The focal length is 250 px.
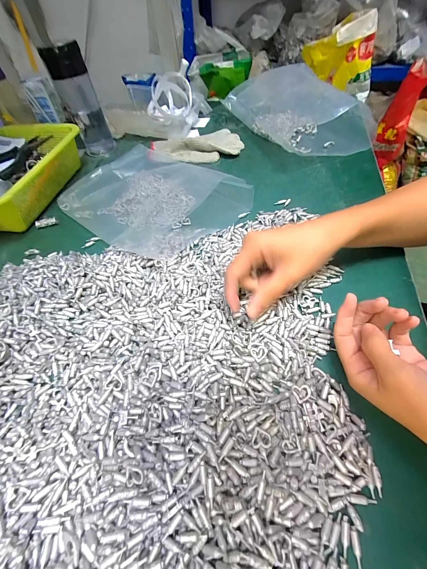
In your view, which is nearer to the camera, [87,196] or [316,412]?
[316,412]

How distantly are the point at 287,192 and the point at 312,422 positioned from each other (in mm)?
344

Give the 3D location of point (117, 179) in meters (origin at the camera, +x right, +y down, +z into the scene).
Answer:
(-0.188, -0.207, 0.489)

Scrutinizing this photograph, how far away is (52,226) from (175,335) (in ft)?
1.034

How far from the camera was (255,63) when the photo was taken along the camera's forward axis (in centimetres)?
128.3

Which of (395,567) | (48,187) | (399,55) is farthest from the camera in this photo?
(399,55)

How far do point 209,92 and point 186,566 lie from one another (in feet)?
6.011

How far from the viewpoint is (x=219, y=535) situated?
172 mm

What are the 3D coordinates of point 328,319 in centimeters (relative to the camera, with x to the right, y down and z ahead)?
(12.3, 3.7, 26.6)

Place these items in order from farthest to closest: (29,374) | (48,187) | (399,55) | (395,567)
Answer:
1. (399,55)
2. (48,187)
3. (29,374)
4. (395,567)

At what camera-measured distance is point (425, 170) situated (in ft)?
4.539

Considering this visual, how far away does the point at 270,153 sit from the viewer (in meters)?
0.505

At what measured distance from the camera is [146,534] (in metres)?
0.172

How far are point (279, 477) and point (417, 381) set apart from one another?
11.9 centimetres

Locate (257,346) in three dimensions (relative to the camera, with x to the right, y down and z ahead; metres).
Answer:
(0.043, 0.060, 0.243)

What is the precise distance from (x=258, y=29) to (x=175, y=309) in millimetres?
1922

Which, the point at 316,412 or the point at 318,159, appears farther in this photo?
the point at 318,159

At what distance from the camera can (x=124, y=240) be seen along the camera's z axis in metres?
0.376

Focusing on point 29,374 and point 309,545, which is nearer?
point 309,545

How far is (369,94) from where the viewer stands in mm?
1244

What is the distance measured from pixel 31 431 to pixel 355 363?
0.288 m

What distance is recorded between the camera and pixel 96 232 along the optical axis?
39.3cm

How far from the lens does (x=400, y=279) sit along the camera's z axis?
0.291 metres
